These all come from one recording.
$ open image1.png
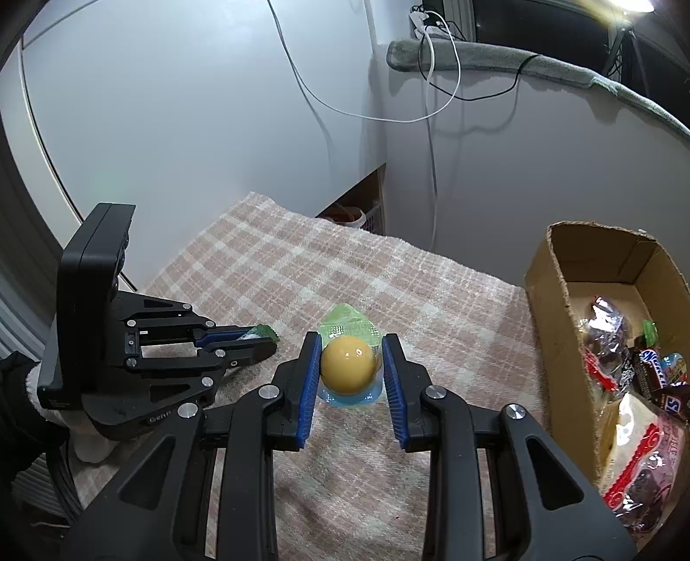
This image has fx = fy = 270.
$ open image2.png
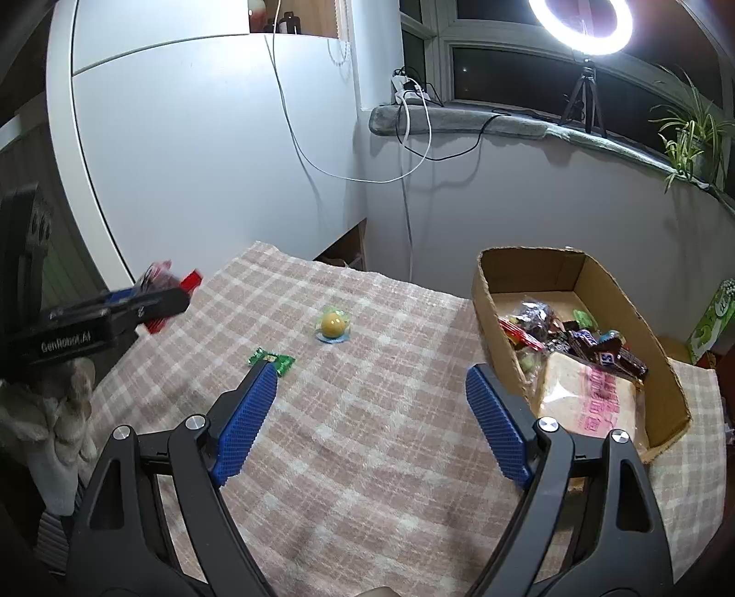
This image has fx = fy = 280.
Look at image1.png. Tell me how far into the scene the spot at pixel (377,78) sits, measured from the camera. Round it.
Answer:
19 in.
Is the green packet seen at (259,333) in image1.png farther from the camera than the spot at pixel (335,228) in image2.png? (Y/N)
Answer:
N.
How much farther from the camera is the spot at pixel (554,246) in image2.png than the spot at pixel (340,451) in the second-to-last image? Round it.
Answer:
17 in.
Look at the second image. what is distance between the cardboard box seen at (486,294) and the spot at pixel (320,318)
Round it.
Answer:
7 in.
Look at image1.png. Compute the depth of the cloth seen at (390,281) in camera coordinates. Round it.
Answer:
9 in.
